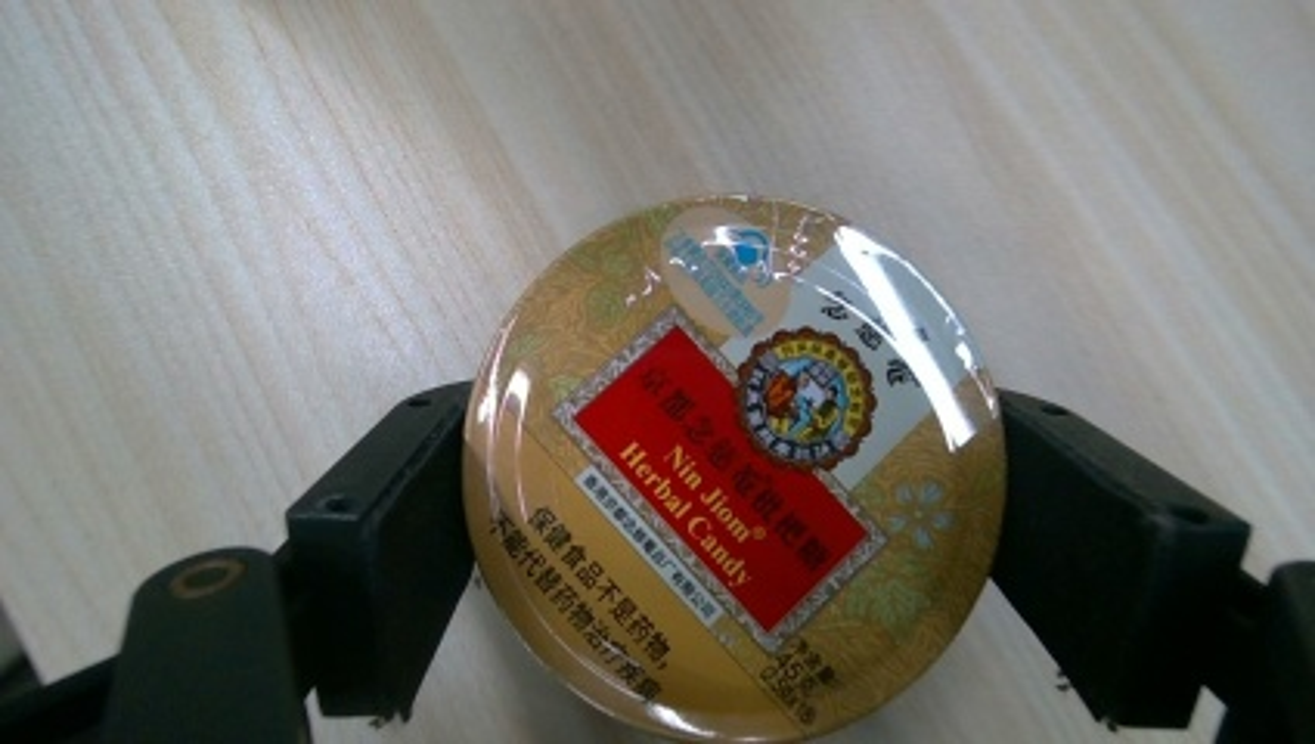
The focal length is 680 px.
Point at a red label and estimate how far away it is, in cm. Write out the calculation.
Position in the image: (752, 509)
Endpoints: (671, 524), (756, 447)
Size in the image = √((756 − 671)² + (524 − 447)²) = 115 px
Physical size ≈ 1.5 cm
Distance = focal length × physical size / size in the image = 680 × 1.5 / 115 = 8.9 cm
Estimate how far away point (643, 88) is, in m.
0.118
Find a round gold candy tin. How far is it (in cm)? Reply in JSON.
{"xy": [736, 438], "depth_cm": 8.9}
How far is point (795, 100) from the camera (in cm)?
11.9
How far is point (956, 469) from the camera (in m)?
0.075
